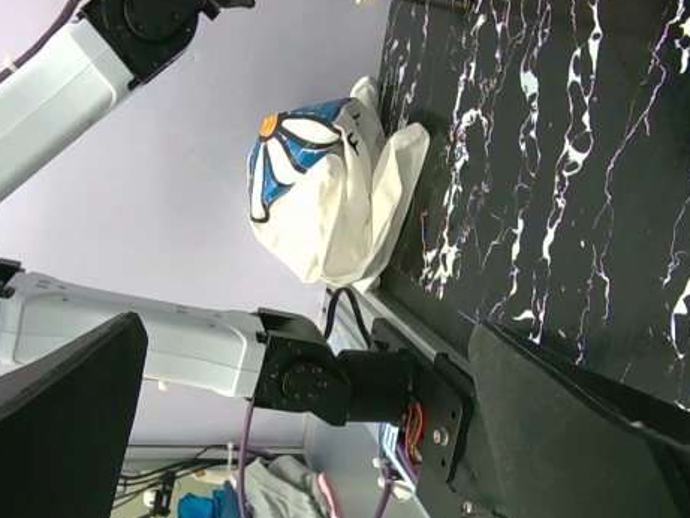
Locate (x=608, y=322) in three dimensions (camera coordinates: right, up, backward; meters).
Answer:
(0.140, -0.034, -0.320)

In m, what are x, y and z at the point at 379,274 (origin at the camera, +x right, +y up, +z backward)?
(0.036, -0.017, -0.628)

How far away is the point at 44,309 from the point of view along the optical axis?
39.3 centimetres

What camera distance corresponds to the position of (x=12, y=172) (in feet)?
1.190

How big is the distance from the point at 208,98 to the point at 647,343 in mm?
564

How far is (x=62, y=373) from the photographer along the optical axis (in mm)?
101

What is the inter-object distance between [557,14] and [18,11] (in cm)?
56.1

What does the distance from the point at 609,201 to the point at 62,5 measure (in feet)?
1.980

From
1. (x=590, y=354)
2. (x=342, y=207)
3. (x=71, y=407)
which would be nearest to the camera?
(x=71, y=407)

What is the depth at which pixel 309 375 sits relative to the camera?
45.4cm

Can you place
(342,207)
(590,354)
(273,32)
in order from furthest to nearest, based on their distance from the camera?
(273,32)
(342,207)
(590,354)

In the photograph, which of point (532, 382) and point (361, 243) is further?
point (361, 243)

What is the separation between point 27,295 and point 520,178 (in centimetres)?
35.0

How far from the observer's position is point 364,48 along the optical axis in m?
0.734

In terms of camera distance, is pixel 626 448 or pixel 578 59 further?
pixel 578 59

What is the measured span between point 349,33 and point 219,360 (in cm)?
46.7

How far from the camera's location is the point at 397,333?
55.8cm

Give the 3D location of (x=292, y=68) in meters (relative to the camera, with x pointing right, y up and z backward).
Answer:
(-0.065, 0.235, -0.718)

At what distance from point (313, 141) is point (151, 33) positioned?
264 millimetres

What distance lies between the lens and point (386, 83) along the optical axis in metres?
0.675

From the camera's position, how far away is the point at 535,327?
380mm

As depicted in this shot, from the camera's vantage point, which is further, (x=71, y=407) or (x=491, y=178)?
(x=491, y=178)

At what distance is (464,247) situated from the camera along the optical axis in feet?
1.548
